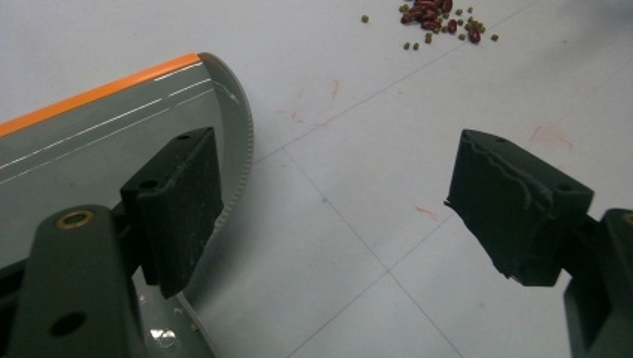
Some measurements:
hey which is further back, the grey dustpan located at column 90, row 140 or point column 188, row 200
The grey dustpan located at column 90, row 140
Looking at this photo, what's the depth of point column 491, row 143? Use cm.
Roughly 9.4 centimeters
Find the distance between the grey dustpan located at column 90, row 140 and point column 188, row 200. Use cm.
Roughly 14.7 centimeters
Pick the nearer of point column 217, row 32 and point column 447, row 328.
Point column 447, row 328
